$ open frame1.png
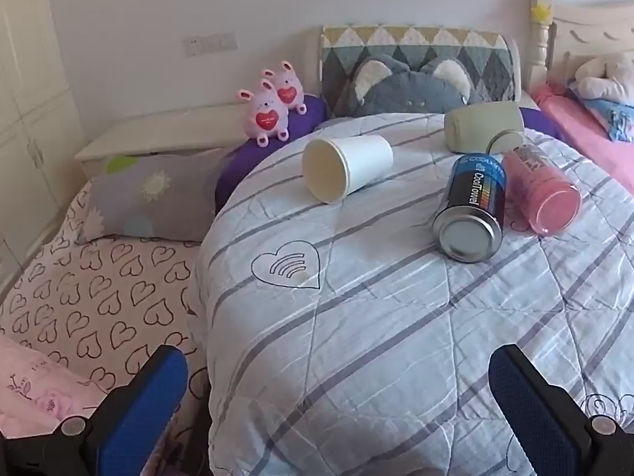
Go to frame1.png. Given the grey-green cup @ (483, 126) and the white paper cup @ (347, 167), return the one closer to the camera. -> the white paper cup
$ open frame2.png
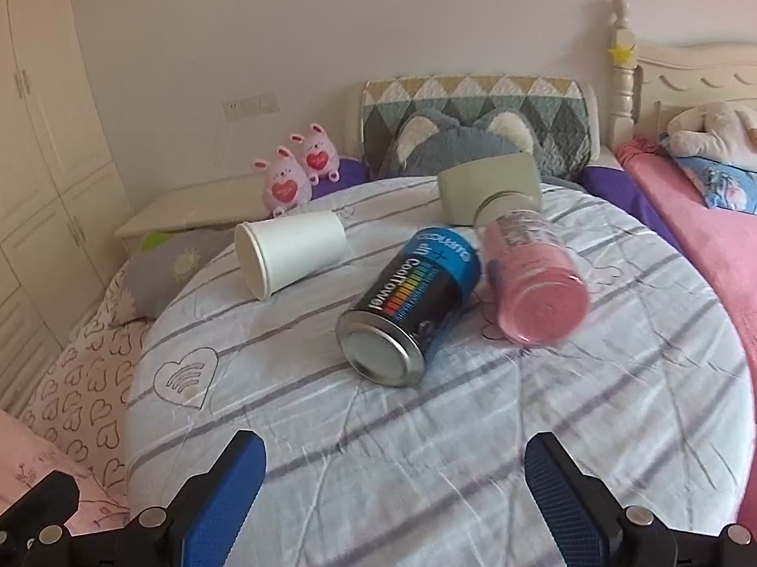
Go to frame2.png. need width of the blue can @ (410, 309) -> 5.4 cm
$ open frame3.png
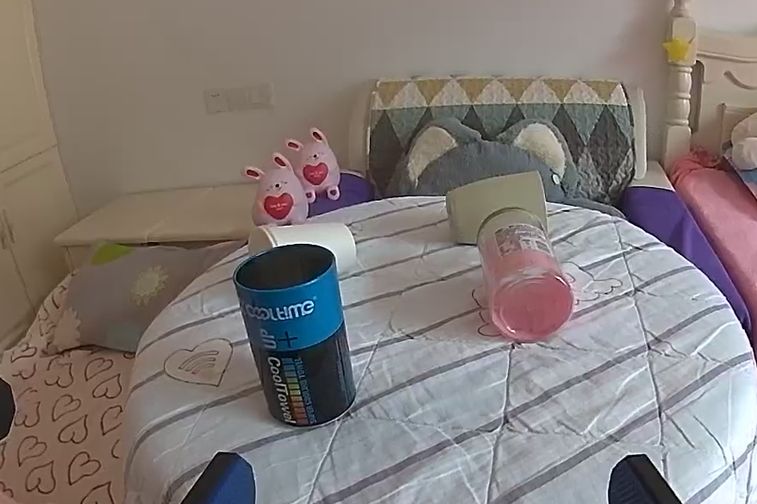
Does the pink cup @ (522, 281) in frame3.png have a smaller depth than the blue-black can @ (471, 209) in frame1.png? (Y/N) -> N
